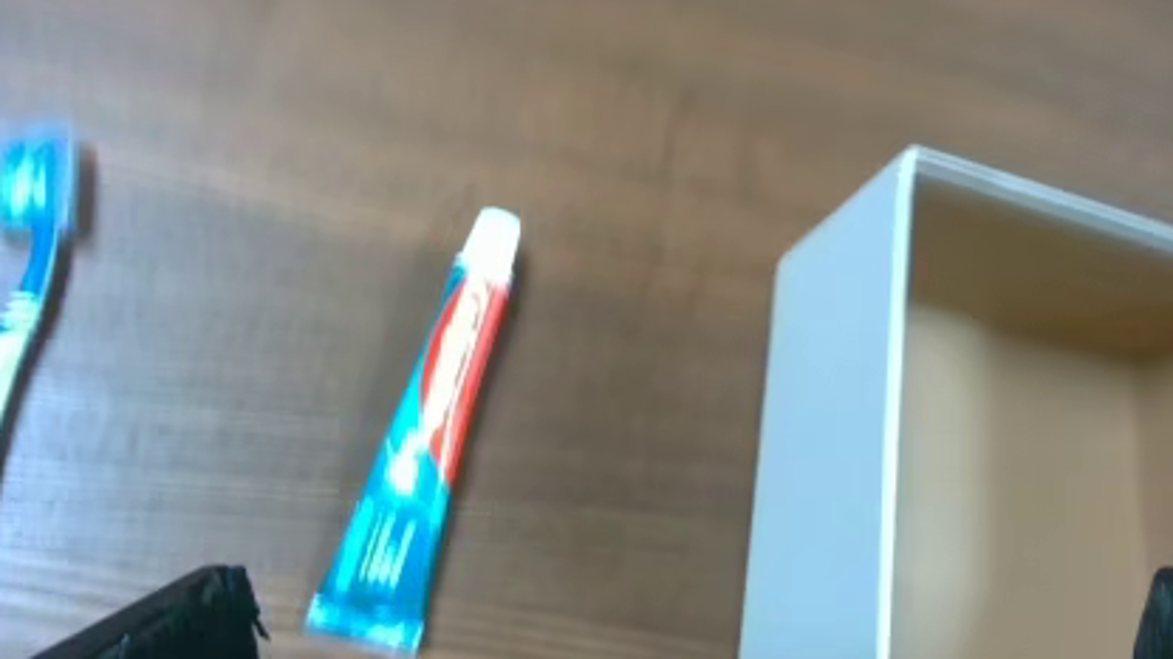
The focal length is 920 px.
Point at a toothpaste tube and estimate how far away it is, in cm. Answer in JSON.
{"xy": [371, 598], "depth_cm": 28.0}
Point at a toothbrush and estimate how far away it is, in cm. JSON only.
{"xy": [32, 196], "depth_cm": 28.2}
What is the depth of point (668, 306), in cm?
35.6
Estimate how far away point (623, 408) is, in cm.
33.6
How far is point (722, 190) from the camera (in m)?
0.382
